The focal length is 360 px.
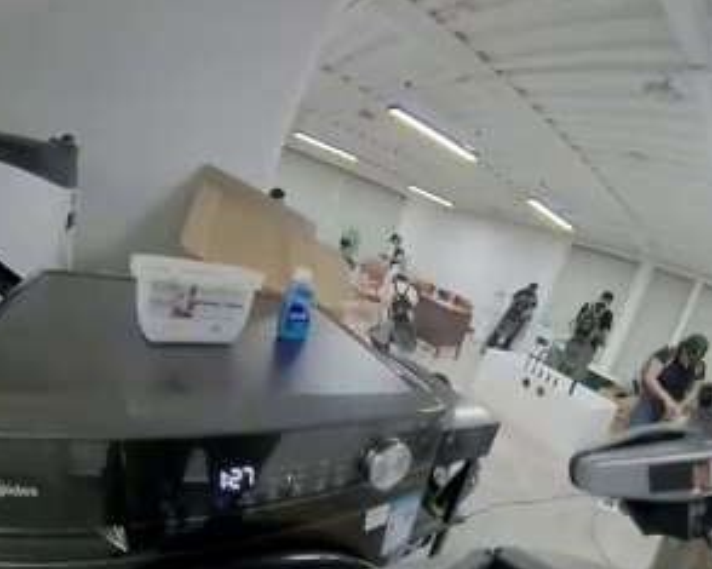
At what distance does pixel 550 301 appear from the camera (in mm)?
4558

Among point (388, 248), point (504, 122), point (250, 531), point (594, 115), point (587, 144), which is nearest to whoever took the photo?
point (250, 531)

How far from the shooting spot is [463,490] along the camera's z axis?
4.185 feet

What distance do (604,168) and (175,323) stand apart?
3.974 m

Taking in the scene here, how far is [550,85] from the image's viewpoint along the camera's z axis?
2451 millimetres

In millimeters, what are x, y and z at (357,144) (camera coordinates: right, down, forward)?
(-47, -2199, 5939)

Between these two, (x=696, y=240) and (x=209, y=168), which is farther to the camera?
(x=696, y=240)

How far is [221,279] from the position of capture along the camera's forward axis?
49.8 centimetres

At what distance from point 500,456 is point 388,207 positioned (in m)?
4.118

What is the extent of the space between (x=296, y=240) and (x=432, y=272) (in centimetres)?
437.6

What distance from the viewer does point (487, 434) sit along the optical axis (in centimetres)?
116.9

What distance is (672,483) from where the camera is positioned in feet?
0.441

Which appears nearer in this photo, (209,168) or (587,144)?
(209,168)

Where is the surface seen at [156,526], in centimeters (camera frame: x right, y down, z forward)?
(-20.4, 20.8, 29.9)

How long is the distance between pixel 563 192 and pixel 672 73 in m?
3.051

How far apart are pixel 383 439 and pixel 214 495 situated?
0.659 ft

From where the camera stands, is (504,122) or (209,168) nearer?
(209,168)

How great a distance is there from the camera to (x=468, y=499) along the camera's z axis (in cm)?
197.7

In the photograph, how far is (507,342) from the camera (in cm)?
468.7

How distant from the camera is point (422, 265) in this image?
5.521m

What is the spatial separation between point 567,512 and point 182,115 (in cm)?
313.5

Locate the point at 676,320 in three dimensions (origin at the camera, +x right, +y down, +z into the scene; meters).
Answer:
(4.023, 0.270, 3.495)

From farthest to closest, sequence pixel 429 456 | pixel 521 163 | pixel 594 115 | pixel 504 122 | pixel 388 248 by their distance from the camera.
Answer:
pixel 388 248
pixel 521 163
pixel 504 122
pixel 594 115
pixel 429 456
